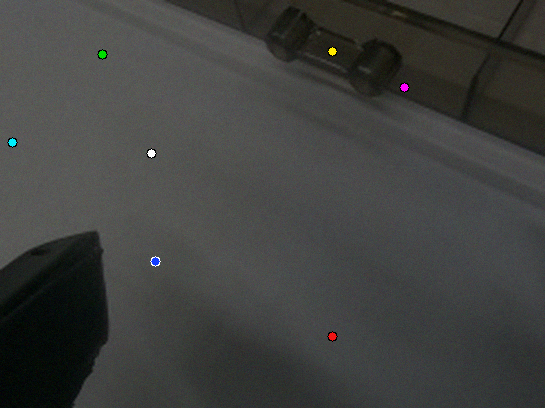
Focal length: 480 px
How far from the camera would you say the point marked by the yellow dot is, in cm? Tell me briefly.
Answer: I'd estimate 12.3 cm.
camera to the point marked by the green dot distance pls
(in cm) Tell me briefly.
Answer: Estimated at 16.1 cm.
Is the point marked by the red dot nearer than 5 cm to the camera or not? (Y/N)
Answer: N
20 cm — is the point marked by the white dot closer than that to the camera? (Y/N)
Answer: Y
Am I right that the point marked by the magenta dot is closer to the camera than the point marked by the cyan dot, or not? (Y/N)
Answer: Y
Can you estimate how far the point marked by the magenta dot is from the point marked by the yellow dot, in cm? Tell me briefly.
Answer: Best guess: 2.2 cm.
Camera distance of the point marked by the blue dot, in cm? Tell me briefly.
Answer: Close to 12.6 cm.
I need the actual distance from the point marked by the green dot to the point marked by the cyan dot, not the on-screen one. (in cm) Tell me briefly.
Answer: Roughly 4.0 cm.
